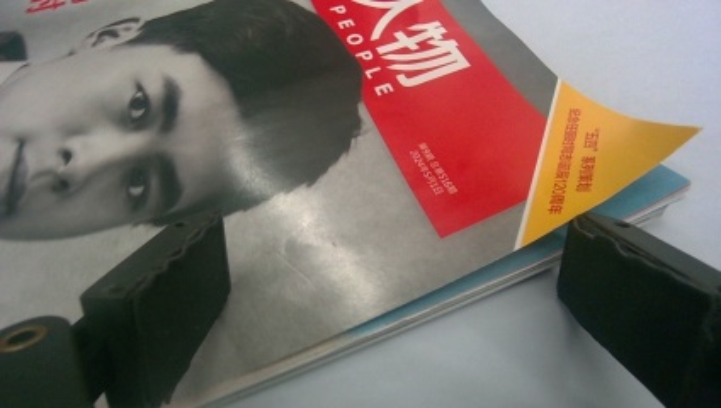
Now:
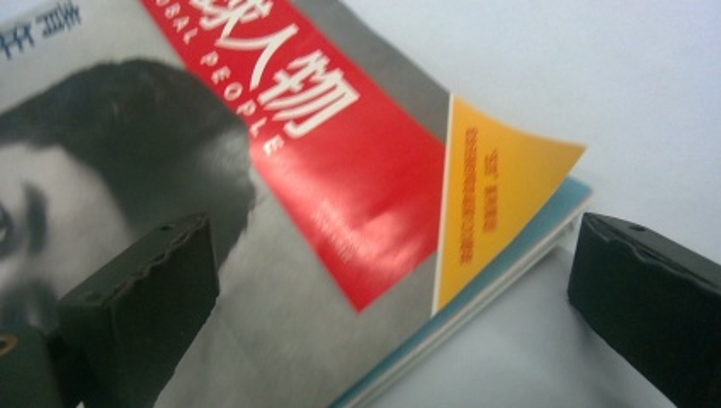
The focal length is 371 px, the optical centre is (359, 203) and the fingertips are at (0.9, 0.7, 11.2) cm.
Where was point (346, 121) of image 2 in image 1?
[454, 83]
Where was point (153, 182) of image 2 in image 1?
[273, 94]
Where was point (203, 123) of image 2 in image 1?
[323, 59]
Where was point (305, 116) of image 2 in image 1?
[416, 72]
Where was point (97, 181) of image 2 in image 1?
[225, 86]
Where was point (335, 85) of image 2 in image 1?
[449, 52]
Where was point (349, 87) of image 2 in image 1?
[461, 56]
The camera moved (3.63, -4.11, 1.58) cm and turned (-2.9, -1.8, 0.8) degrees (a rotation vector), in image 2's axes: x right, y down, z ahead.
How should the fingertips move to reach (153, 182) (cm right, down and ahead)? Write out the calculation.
Same point in image 1: (273, 94)
Lens distortion: small
Corrected for the turn = (273, 94) rotated by (2.9, 1.8, -0.8) degrees = (282, 75)
Parallax in x = 282 - 153 = 129 px
Pixels from centre = 282 - 359 = -77 px
Depth = (focal length × move right - pixels from centre × move ahead) / parallax = (371 × 3.63 - (-77) × 1.58) / 129 = (1346.73 - (-121.66)) / 129 = 1468.39 / 129 = 11.4 cm
Right of the camera = (x - centre x) × depth / focal length = (153 - 359) × 11.4 / 371 = -6.3 cm
Down from the camera = (y - centre y) × depth / focal length = (182 - 203) × 11.4 / 371 = -0.6 cm
From the fingertips = (right, down, depth) - fingertips = (-6.3, -0.6, 11.4) - (0.9, 0.7, 11.2) = (-7.2, -1.3, 0.2) cm
Between the fingers? no
